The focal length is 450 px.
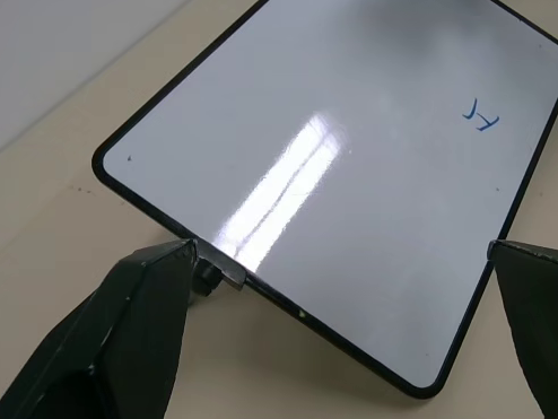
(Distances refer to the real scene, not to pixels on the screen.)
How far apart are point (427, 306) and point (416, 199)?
57 millimetres

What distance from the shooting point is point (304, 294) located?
7.98 inches

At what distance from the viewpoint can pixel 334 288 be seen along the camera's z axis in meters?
0.207

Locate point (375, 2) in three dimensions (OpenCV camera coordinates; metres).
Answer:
(0.059, -0.126, 0.269)

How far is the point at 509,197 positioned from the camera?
24.2 centimetres

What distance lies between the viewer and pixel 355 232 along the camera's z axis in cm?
21.9

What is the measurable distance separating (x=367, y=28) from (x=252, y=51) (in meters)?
0.075

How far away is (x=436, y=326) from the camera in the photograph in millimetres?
210

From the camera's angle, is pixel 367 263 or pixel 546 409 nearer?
pixel 546 409

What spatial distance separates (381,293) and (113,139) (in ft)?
0.465

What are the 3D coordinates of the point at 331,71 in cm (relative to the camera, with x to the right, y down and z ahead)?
(2.9, -7.6, 24.7)

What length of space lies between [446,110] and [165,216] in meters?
0.170

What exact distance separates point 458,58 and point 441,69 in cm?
1.6

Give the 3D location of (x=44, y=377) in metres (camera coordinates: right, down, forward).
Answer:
(-0.030, 0.022, 0.059)

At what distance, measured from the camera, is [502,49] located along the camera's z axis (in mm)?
280

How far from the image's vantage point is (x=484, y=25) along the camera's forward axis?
0.930 feet

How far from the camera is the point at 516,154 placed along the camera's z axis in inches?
10.01

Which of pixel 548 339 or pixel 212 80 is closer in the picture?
pixel 548 339

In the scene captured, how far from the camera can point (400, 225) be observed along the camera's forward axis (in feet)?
0.742

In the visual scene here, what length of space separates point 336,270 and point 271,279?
1.24 inches

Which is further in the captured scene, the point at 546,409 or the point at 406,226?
the point at 406,226
